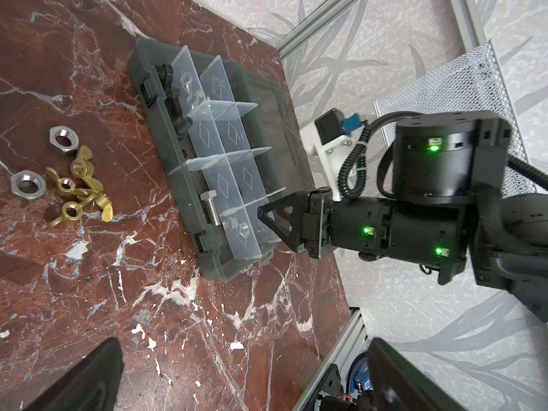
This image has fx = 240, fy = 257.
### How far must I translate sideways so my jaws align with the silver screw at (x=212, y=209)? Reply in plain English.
Lining my fingers up with the silver screw at (x=212, y=209) takes a sideways move of 4.7 centimeters to the left.

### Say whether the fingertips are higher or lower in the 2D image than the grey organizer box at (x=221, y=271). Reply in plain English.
The fingertips are lower in the 2D image.

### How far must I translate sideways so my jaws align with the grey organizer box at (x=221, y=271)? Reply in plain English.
Lining my fingers up with the grey organizer box at (x=221, y=271) takes a sideways move of 2.9 centimeters to the left.

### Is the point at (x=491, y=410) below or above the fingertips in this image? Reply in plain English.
In the image, the point at (x=491, y=410) is below the fingertips.

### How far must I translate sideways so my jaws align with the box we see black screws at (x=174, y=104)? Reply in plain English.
Lining my fingers up with the box we see black screws at (x=174, y=104) takes a sideways move of 10.0 centimeters to the left.

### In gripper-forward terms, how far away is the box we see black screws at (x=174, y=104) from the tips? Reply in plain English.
Along the tool axis, the box we see black screws at (x=174, y=104) sits beyond the tool tip by 31.7 centimeters.

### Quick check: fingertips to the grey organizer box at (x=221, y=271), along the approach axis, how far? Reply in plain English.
The fingertips would come level with the grey organizer box at (x=221, y=271) after a forward move of 18.1 centimeters.

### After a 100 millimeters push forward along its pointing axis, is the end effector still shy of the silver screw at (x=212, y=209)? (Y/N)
Y

